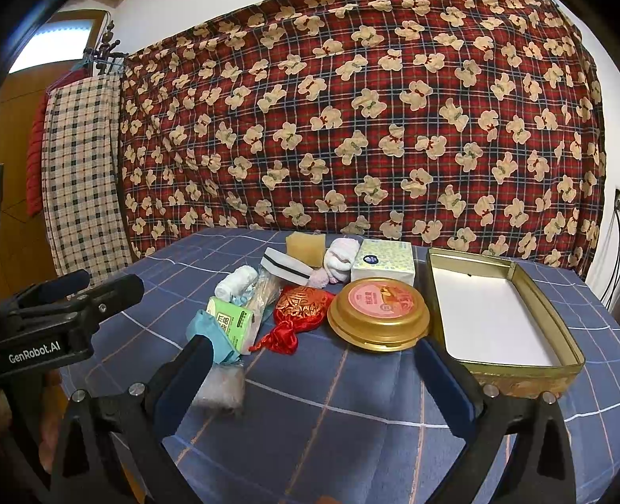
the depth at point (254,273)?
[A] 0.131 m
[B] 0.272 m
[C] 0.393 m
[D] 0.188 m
C
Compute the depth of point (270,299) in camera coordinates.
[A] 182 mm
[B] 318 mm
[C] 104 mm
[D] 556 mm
B
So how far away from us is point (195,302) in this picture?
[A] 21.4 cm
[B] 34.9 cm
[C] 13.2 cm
B
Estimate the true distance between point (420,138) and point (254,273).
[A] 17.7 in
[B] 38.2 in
A
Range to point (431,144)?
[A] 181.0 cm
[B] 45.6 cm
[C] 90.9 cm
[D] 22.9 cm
B
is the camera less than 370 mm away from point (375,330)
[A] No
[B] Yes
B
